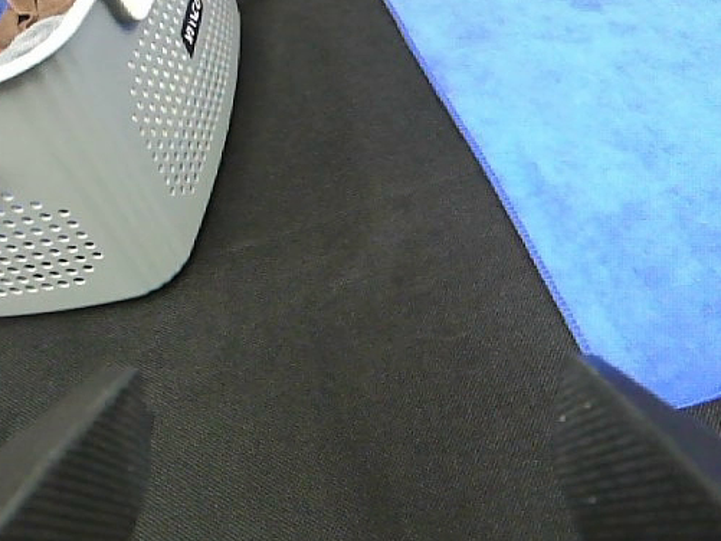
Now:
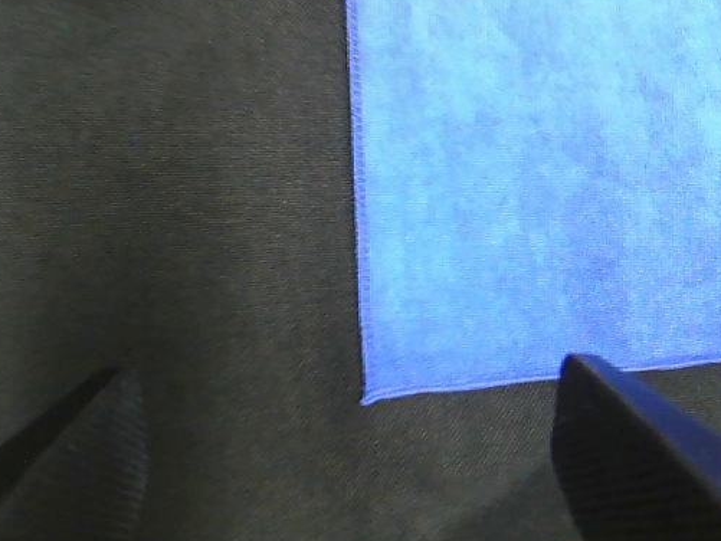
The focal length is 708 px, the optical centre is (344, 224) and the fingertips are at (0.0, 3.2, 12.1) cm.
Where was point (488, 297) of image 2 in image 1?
[700, 322]
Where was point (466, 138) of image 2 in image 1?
[621, 222]
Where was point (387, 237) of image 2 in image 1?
[586, 307]
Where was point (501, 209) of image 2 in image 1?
[677, 258]
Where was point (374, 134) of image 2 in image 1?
[545, 245]
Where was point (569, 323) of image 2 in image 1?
out of view
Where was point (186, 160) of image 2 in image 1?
[418, 307]
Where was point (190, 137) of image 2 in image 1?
[416, 293]
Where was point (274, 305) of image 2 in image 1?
[517, 381]
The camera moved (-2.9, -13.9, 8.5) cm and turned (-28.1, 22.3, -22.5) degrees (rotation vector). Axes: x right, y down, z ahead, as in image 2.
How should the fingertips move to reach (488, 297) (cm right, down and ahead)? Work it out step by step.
Match in image 1: (700, 322)
Lens distortion: small
With the camera's turn undone = (700, 322) rotated by (28.1, -22.3, 22.5) degrees = (412, 46)
Parallax in y = 46 − 297 = -251 px
Pixels from centre = 46 − 224 = -178 px
Depth = (focal length × move down − pixels from centre × move ahead) ÷ parallax = (708 × (-13.9) − (-178) × 8.5) ÷ (-251) = (-9841.2 − (-1513)) ÷ (-251) = -8328.2 ÷ (-251) = 33.2 cm
Right of the camera = (x − centre x) × depth ÷ focal length = (488 − 344) × 33.2 ÷ 708 = 6.8 cm
Down from the camera = (y − centre y) × depth ÷ focal length = (297 − 224) × 33.2 ÷ 708 = 3.4 cm
From the fingertips = (right, down, depth) − fingertips = (6.8, 3.4, 33.2) − (0.0, 3.2, 12.1) = (6.8, 0.2, 21.1) cm
Between the fingers? no
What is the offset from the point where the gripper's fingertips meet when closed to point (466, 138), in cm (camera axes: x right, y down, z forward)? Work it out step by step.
Match in image 1: (621, 222)
Lens distortion: small
With the camera's turn undone = (621, 222) rotated by (28.1, -22.3, 22.5) degrees = (396, -76)
Parallax in y = -76 − 138 = -214 px
Pixels from centre = -76 − 224 = -300 px
Depth = (focal length × move down − pixels from centre × move ahead) ÷ parallax = (708 × (-13.9) − (-300) × 8.5) ÷ (-214) = (-9841.2 − (-2550)) ÷ (-214) = -7291.2 ÷ (-214) = 34.1 cm
Right of the camera = (x − centre x) × depth ÷ focal length = (466 − 344) × 34.1 ÷ 708 = 5.9 cm
Down from the camera = (y − centre y) × depth ÷ focal length = (138 − 224) × 34.1 ÷ 708 = -4.1 cm
From the fingertips = (right, down, depth) − fingertips = (5.9, -4.1, 34.1) − (0.0, 3.2, 12.1) = (5.9, -7.3, 22.0) cm
Between the fingers? no
